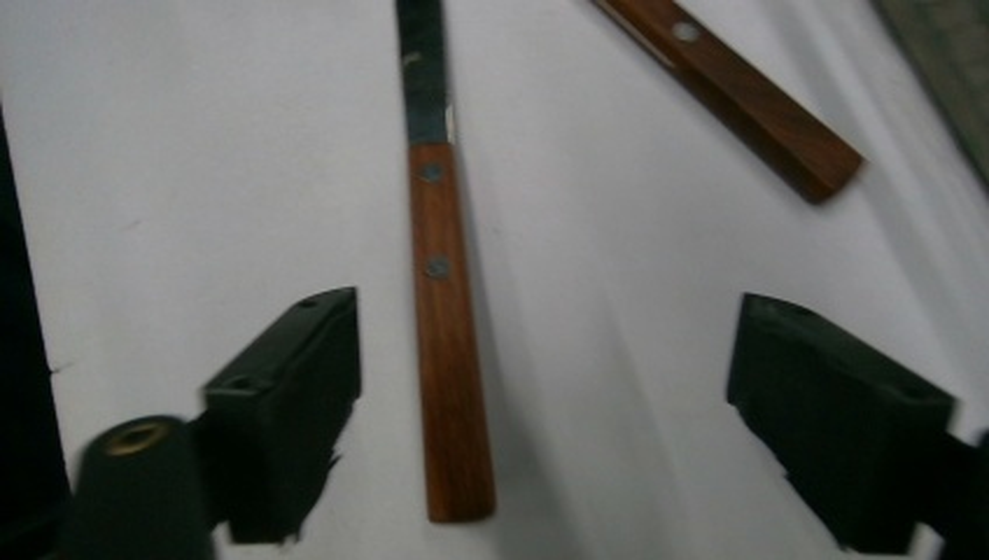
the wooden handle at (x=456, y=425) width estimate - 0.014 metres
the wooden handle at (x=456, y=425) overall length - 0.100 metres
